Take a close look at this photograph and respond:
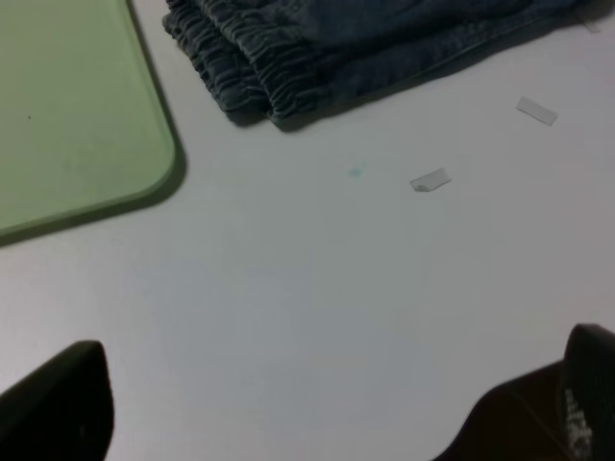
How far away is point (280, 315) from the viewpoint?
0.339 m

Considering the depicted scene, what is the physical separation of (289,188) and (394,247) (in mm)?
77

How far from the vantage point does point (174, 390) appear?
31.7cm

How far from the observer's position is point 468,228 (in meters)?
0.371

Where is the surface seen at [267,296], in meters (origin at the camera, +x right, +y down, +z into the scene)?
(-0.026, 0.037, 0.344)

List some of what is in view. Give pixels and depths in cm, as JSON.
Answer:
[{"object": "waistband", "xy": [258, 78], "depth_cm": 35.6}]

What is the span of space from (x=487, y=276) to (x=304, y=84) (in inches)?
6.46

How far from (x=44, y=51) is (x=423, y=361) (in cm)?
32.3

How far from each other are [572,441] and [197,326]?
0.245 metres

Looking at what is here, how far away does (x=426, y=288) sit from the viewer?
1.152 feet

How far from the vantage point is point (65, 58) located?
40.2 cm

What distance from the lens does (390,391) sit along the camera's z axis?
32.4cm

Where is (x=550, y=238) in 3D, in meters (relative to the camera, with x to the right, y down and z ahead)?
(0.150, 0.003, 0.371)

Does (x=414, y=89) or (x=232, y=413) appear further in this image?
(x=414, y=89)

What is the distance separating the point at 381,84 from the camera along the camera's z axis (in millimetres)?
394

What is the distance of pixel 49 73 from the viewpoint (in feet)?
1.295

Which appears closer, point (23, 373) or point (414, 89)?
point (23, 373)
